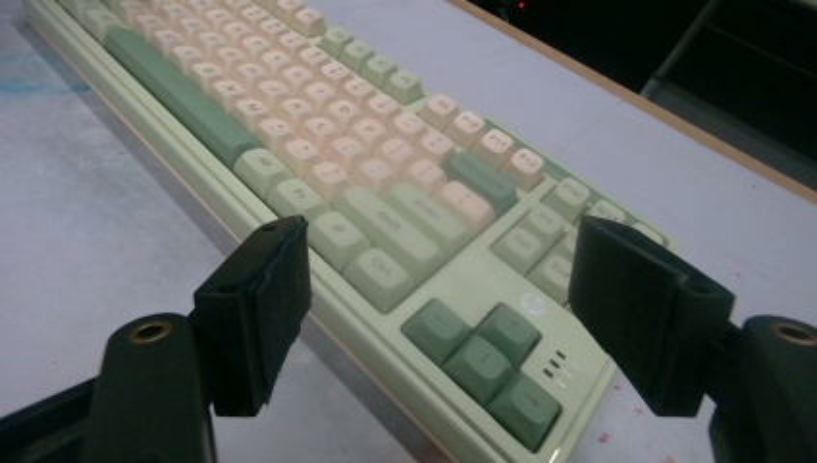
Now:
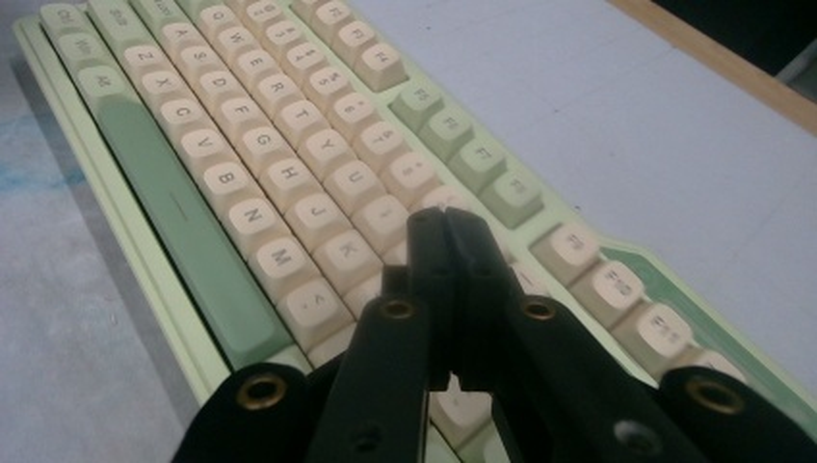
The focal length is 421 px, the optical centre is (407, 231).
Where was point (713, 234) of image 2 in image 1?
[548, 138]
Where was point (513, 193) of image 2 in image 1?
[403, 83]
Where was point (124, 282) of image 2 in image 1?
[130, 144]
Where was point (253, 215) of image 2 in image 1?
[230, 87]
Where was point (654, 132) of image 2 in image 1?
[507, 86]
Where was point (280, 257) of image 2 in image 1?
[252, 107]
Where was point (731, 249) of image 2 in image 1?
[559, 146]
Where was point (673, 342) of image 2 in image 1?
[502, 146]
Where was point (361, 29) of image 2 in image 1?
[293, 0]
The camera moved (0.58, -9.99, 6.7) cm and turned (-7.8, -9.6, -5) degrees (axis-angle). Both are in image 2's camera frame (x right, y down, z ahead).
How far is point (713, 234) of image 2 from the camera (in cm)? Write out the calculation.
In image 1: (548, 138)
Lens distortion: small
Without the rotation = (548, 138) rotated by (7.8, 9.6, 5) degrees = (651, 83)
Parallax in y = 83 − 234 = -151 px
Pixels from centre = 83 − 231 = -148 px
Depth = (focal length × move down − pixels from centre × move ahead) / parallax = (421 × (-9.99) − (-148) × 6.7) / (-151) = (-4205.79 − (-991.6)) / (-151) = -3214.19 / (-151) = 21.3 cm
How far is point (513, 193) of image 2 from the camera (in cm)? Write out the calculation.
In image 1: (403, 83)
Lens distortion: small
Without the rotation = (403, 83) rotated by (7.8, 9.6, 5) degrees = (493, 15)
Parallax in y = 15 − 193 = -178 px
Pixels from centre = 15 − 231 = -216 px
Depth = (focal length × move down − pixels from centre × move ahead) / parallax = (421 × (-9.99) − (-216) × 6.7) / (-178) = (-4205.79 − (-1447.2)) / (-178) = -2758.59 / (-178) = 15.5 cm
